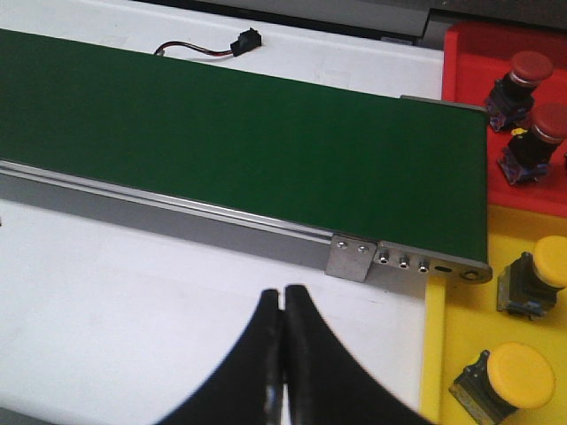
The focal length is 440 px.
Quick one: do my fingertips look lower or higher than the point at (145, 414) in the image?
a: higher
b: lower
a
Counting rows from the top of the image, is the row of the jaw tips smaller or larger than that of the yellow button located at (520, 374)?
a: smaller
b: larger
a
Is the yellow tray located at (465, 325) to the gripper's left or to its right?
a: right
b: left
a
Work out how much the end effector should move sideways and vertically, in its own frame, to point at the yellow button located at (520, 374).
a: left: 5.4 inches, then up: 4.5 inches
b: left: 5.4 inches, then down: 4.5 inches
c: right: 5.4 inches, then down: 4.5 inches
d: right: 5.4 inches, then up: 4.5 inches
c
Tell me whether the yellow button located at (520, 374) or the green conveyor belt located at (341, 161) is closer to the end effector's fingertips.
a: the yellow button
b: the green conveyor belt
a
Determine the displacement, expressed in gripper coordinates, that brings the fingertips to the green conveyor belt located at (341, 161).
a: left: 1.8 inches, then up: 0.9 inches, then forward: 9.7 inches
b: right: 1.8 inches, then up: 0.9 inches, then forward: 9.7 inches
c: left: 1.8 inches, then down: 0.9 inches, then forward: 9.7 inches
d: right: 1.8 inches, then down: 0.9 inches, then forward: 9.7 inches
d
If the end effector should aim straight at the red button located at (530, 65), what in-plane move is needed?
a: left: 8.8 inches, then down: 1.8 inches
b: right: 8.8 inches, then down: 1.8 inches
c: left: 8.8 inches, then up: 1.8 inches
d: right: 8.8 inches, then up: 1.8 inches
d
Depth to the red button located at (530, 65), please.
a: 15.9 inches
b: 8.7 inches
a
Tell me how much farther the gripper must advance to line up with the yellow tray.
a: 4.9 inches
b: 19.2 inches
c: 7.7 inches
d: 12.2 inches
c
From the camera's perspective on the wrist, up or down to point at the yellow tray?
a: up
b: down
b
